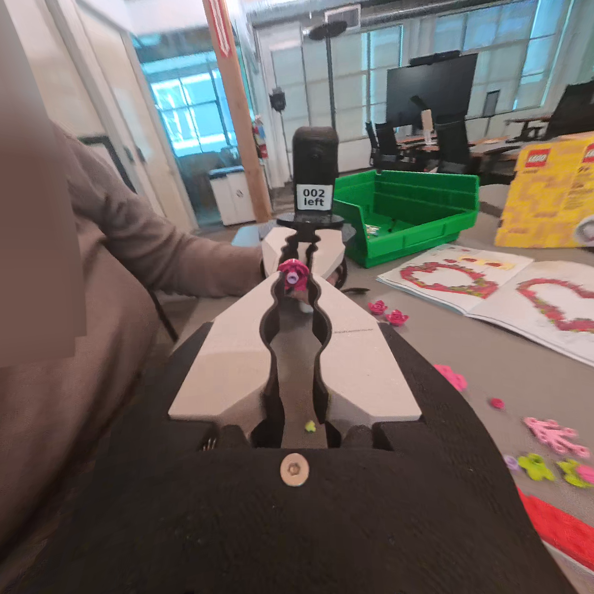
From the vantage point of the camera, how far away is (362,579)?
0.038m

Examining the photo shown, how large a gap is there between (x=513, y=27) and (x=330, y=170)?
7855 mm

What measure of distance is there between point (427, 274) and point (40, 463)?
0.433 meters

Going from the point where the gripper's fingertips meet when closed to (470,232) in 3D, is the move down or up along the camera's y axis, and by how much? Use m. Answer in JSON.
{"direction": "up", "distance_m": 0.107}

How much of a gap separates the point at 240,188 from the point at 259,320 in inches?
160.50

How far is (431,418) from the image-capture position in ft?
0.207

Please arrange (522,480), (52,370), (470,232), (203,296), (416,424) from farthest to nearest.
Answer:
(470,232) > (203,296) > (52,370) > (522,480) > (416,424)

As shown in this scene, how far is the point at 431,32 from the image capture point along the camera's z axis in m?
4.885

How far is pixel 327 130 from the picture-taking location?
0.235m

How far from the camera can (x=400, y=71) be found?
452.5 centimetres

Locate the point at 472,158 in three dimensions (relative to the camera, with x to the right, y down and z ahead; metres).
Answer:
(1.519, -1.201, 2.157)

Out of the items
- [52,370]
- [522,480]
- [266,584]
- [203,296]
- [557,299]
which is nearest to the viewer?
[266,584]

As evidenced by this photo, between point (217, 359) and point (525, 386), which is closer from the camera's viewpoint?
point (217, 359)

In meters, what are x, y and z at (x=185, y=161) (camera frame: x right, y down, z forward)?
(-1.915, -2.325, 4.290)

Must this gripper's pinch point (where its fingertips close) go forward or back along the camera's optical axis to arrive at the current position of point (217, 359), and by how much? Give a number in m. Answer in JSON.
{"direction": "back", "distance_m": 0.073}

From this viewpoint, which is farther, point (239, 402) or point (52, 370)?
point (52, 370)

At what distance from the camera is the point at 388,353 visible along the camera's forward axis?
82 millimetres

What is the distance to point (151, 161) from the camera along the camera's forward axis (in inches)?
125.29

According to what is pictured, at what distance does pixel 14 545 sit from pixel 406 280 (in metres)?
0.435

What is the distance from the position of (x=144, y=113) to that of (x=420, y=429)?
14.501 ft

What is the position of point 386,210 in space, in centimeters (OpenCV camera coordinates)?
(21.7, -20.9, 60.3)

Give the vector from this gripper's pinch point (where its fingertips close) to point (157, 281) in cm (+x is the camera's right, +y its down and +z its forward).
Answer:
(-21.6, -1.1, 23.3)

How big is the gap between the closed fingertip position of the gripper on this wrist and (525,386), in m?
0.205

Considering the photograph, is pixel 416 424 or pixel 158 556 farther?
pixel 416 424

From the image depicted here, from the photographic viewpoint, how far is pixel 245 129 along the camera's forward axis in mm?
2530

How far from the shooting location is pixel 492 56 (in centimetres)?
496.7

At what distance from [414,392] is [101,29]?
170.62 inches
